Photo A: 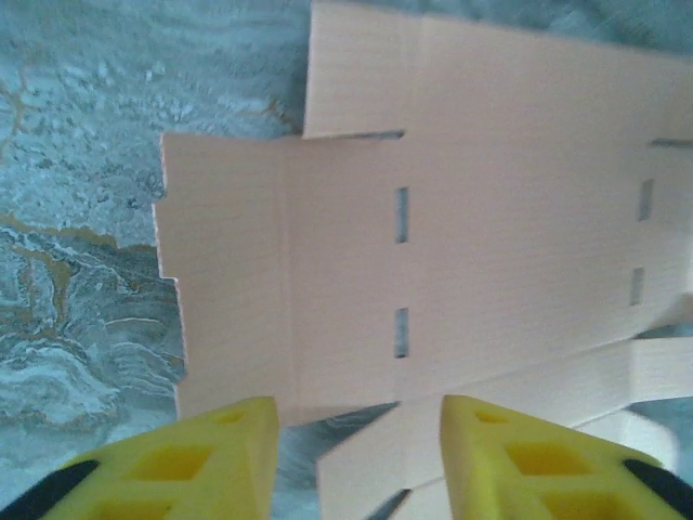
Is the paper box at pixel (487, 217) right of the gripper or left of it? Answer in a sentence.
The side of the gripper that the paper box at pixel (487, 217) is on is the right.
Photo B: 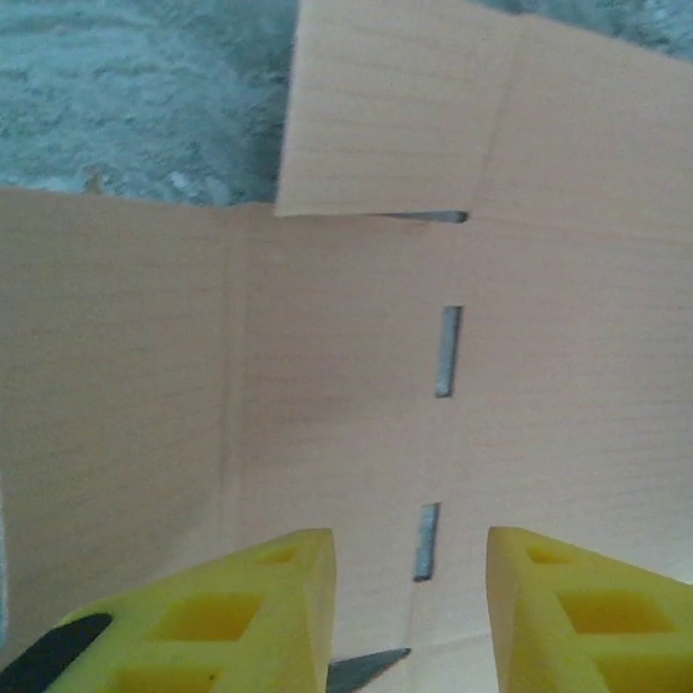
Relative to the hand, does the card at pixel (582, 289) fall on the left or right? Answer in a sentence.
To center on the card at pixel (582, 289), the arm must translate right.
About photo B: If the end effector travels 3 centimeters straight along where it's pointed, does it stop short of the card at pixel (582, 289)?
yes
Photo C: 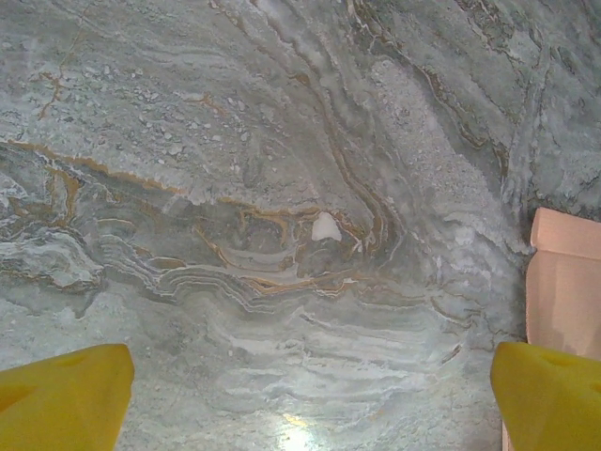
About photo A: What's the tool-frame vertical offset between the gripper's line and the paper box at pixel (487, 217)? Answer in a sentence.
The up/down move of the end effector in its own frame that lines it up with the paper box at pixel (487, 217) is 1.3 centimeters up.
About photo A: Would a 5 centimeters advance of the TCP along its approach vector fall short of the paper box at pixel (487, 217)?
yes
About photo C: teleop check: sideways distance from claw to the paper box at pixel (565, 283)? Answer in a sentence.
To be in line with the paper box at pixel (565, 283), the fingertips should slide 26.3 centimeters to the right.
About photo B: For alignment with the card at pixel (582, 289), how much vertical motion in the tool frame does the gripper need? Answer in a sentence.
In the wrist view, the vertical jog that puts the tool tip in line with the card at pixel (582, 289) is 2.6 centimeters up.
